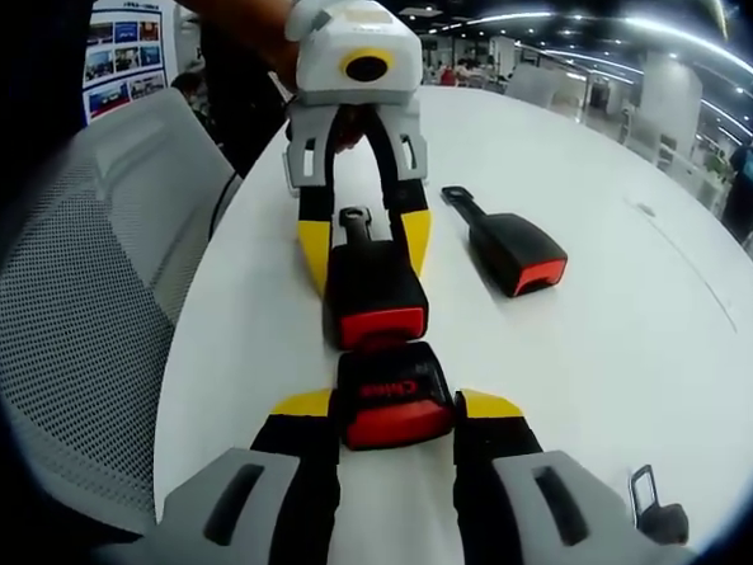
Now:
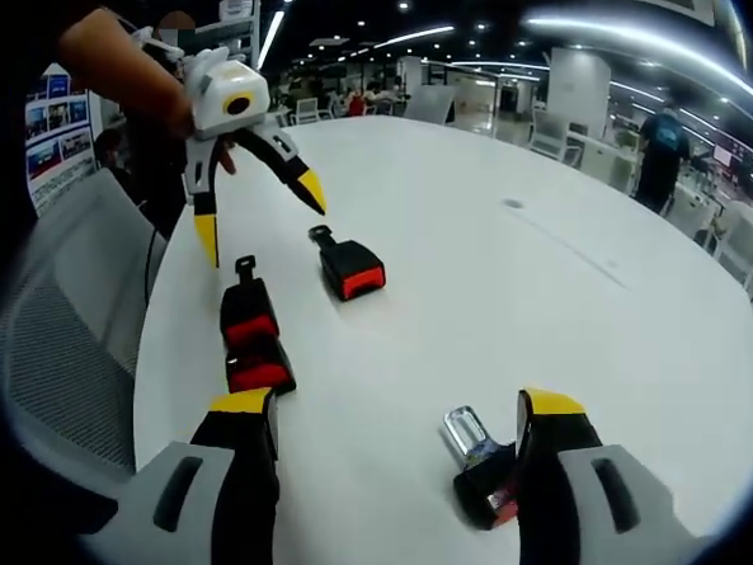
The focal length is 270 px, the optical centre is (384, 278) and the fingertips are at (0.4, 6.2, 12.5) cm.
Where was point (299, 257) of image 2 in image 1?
[433, 220]
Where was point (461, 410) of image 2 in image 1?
[644, 470]
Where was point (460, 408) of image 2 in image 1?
[643, 467]
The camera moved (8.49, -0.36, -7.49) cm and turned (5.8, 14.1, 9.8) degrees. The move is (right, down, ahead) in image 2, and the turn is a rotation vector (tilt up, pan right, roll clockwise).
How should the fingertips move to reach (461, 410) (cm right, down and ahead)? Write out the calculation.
Match in image 1: (644, 470)
Lens distortion: too large to triangulate
Estimated depth ≈ 16.5 cm
Right of the camera ≈ 5.3 cm
Down from the camera ≈ 9.2 cm
From the fingertips = (right, down, depth) − fingertips = (5.3, 9.2, 16.5) − (0.4, 6.2, 12.5) = (4.9, 3.0, 4.0) cm
If I closed now, would that point be between the fingertips? no
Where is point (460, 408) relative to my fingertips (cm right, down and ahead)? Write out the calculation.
Match in image 1: (643, 467)
Lens distortion: too large to triangulate
Estimated depth ≈ 16.5 cm
Right of the camera ≈ 5.2 cm
Down from the camera ≈ 8.9 cm
From the fingertips = (right, down, depth) − fingertips = (5.2, 8.9, 16.5) − (0.4, 6.2, 12.5) = (4.8, 2.7, 4.0) cm
If I closed now, would that point be between the fingertips? no
